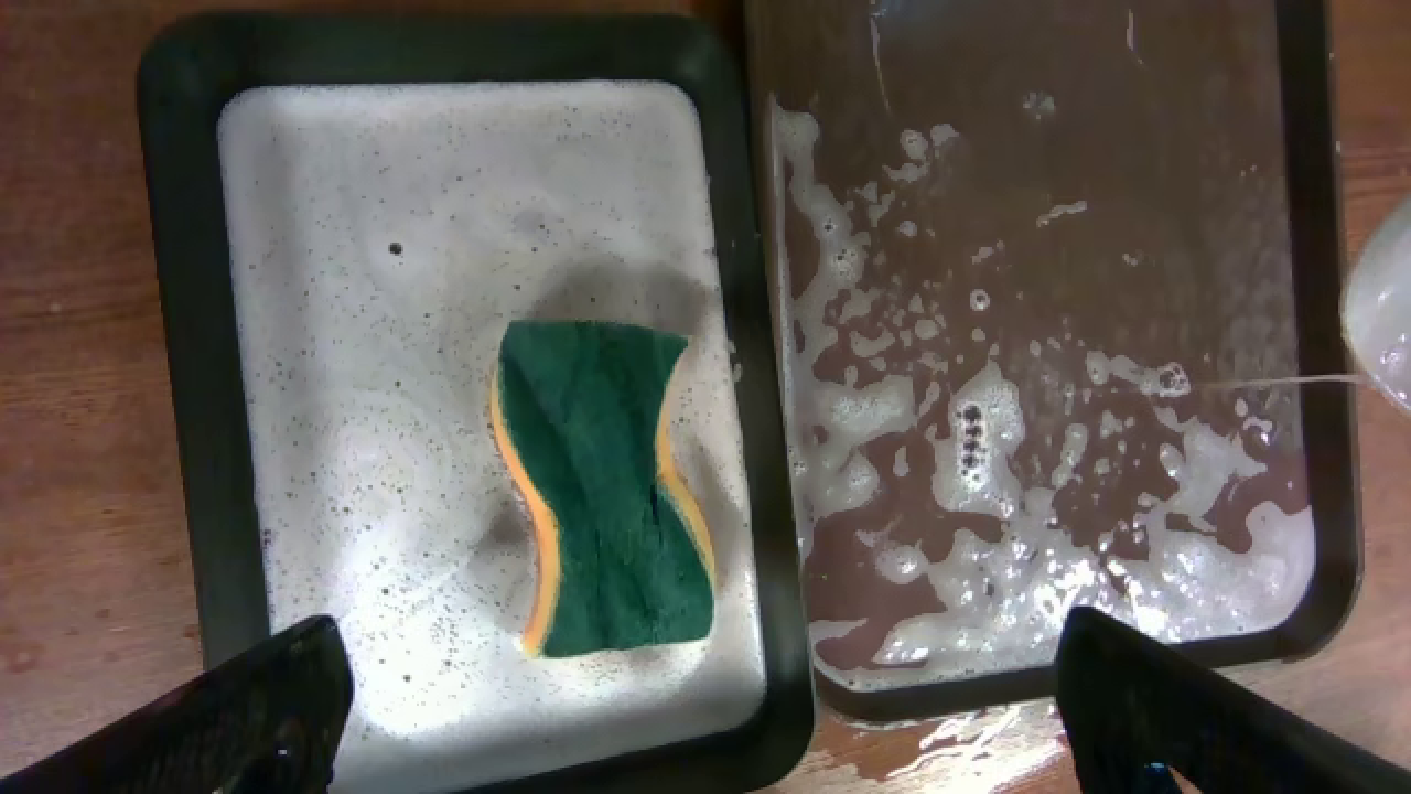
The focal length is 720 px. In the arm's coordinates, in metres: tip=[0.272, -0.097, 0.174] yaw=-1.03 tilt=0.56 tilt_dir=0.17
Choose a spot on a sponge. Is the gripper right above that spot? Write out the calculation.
Sponge: at (625, 596)
Where the gripper would land: (607, 523)
Error right in the picture ≈ 0.007 m
Error up in the picture ≈ -0.026 m
Picture right, in the arm's axes = (cos(yaw), sin(yaw)) = (cos(-1.03), sin(-1.03)) = (0.515, -0.857)
Picture up, in the arm's axes = (-sin(yaw), cos(yaw)) = (0.857, 0.515)
Move = error right × picture right + error up × picture up = 0.007 × (0.515, -0.857) + (-0.026) × (0.857, 0.515) = (-0.019, -0.019) m
Target = tip + move = (0.272, -0.097) + (-0.019, -0.019) = (0.253, -0.116) m
Length of the move = √((-0.019)² + (-0.019)²) = 0.027 m
Lined up (within 0.02 m)? 0.027 ≥ 0.02, so no
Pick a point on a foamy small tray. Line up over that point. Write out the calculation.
Foamy small tray: at (433, 177)
Where the gripper would land: (607, 523)
Error right in the picture ≈ -0.066 m
Error up in the picture ≈ 0.126 m
Picture right, in the arm's axes = (cos(yaw), sin(yaw)) = (cos(-1.03), sin(-1.03)) = (0.515, -0.857)
Picture up, in the arm's axes = (-sin(yaw), cos(yaw)) = (0.857, 0.515)
Move = error right × picture right + error up × picture up = -0.066 × (0.515, -0.857) + 0.126 × (0.857, 0.515) = (0.074, 0.121) m
Target = tip + move = (0.272, -0.097) + (0.074, 0.121) = (0.346, 0.024) m
Length of the move = √(0.074² + 0.121²) = 0.142 m
Lined up before moving (within 0.02 m)? 0.142 ≥ 0.02, so no
